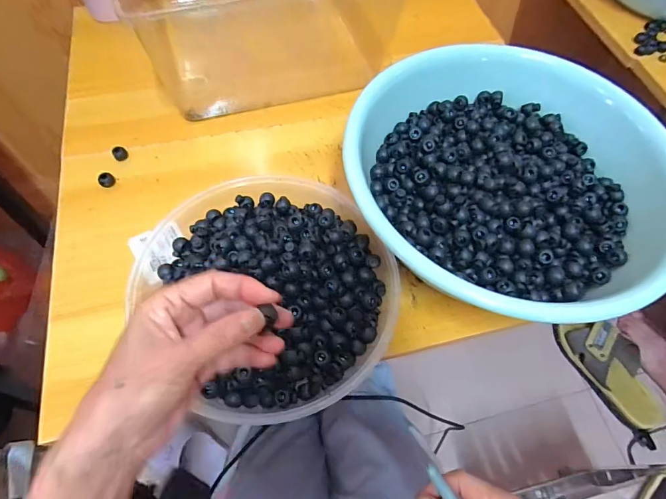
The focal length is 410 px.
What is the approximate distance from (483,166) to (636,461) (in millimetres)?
767

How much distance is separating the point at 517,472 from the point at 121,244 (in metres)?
0.798

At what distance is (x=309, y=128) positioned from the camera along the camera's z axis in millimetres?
498

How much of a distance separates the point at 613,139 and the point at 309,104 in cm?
33.9

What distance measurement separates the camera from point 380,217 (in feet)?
1.062

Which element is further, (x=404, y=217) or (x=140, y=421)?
(x=404, y=217)

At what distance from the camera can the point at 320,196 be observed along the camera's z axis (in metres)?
0.416

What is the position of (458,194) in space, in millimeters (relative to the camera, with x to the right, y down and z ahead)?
(118, -52, 383)

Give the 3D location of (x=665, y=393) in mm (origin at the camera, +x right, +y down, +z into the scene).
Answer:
(699, 302, 854)

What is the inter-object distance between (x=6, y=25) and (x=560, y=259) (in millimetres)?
821

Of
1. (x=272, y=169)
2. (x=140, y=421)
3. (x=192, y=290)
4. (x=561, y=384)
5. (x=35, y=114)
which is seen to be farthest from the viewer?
(x=561, y=384)

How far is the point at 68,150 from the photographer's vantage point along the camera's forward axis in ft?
1.514

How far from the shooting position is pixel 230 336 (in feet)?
0.773

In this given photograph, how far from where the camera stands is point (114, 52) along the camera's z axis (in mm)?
568

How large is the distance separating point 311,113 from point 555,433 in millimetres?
800

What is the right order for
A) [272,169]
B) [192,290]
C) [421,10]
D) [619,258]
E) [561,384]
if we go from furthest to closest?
[561,384] > [421,10] > [272,169] > [619,258] > [192,290]

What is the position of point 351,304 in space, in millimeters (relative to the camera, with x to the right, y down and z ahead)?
(16, 48, 357)

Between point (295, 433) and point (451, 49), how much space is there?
0.489m

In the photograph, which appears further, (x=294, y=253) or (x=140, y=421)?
(x=294, y=253)

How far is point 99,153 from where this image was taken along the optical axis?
456 mm

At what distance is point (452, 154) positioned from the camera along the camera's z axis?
0.409m

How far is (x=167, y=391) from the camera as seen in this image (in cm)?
21.8
